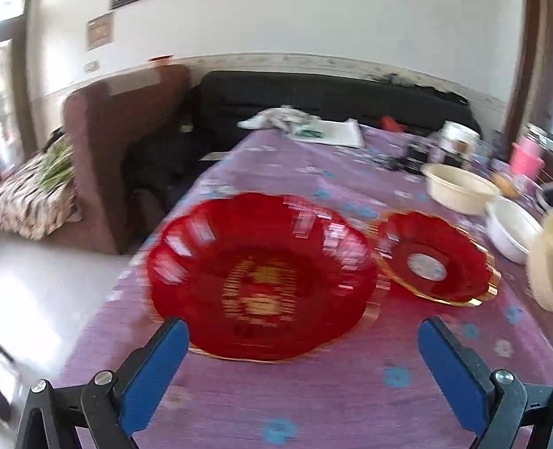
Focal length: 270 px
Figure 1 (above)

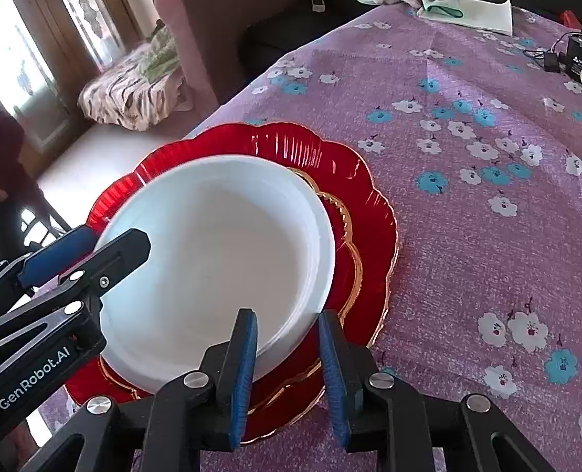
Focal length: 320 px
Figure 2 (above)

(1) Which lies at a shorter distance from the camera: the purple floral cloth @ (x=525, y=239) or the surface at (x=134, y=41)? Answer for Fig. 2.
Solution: purple floral cloth @ (x=525, y=239)
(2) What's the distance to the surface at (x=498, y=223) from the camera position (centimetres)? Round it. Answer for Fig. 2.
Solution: 18
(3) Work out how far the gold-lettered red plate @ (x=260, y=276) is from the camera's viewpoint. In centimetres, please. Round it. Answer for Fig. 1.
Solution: 26
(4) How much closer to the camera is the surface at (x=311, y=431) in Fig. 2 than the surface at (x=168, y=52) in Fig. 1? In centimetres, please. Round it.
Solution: 149
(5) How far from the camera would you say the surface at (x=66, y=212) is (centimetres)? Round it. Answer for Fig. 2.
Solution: 168
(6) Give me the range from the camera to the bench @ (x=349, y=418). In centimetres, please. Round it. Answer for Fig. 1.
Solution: 15
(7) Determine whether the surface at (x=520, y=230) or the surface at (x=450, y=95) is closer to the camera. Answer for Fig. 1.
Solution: surface at (x=520, y=230)
